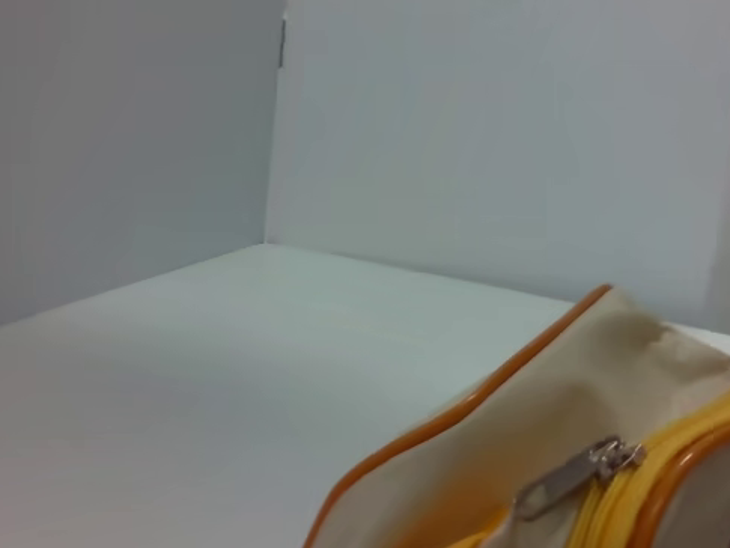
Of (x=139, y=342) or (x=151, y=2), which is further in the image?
(x=151, y=2)

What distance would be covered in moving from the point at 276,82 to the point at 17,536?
1.937ft

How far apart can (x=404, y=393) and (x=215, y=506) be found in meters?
0.181

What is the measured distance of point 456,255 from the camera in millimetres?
844

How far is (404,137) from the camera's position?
841mm

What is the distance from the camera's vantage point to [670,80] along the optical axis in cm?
76.1

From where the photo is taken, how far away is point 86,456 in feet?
1.386

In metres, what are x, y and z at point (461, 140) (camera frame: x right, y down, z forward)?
(0.086, -0.120, 0.825)

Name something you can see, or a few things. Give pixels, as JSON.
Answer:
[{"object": "bag", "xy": [506, 468]}]

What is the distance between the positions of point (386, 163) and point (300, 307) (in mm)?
215

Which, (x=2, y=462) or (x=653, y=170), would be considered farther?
(x=653, y=170)

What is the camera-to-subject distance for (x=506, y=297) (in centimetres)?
79.9

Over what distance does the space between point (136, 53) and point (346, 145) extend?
0.258 meters

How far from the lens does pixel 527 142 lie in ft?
2.645

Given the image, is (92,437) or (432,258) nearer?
(92,437)

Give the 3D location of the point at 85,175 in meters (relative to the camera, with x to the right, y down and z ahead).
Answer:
(-0.193, -0.068, 0.625)

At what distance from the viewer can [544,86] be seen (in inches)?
31.25

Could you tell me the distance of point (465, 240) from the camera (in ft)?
2.753
